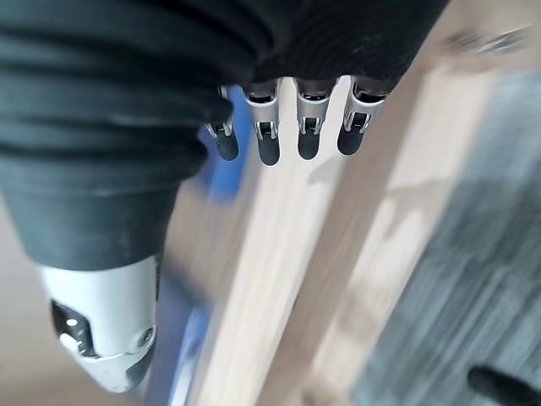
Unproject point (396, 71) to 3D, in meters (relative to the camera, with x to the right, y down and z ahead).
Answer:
(0.041, -0.043, 0.080)

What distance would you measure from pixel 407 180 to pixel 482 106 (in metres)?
0.170

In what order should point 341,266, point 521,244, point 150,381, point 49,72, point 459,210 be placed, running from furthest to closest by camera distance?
point 341,266, point 459,210, point 521,244, point 150,381, point 49,72

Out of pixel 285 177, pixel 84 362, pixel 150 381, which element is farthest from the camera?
pixel 150 381

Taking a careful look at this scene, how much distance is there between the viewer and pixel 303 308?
28.28 inches

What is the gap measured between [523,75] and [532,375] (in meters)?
0.542

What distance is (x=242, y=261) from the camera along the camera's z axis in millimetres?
327

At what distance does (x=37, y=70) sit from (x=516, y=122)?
2.284 ft

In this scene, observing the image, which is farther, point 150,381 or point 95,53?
point 150,381

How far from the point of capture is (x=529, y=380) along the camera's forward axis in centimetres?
46.1

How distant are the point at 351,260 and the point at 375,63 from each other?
1.988 feet

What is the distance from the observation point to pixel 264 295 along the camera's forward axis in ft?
0.995

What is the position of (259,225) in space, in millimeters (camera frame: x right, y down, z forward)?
(2, 12, 309)

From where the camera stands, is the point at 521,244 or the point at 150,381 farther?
the point at 521,244

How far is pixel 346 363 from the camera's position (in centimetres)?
63.4

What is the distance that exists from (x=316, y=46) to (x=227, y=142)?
94 mm

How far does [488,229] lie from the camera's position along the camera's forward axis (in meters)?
0.514

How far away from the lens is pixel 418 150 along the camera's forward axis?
538 mm

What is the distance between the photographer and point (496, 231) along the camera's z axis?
506 millimetres

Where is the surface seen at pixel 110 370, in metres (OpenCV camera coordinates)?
(-0.038, 0.040, 0.069)

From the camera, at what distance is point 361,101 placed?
0.124 metres

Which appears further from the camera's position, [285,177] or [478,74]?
[478,74]

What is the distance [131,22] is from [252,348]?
334 mm
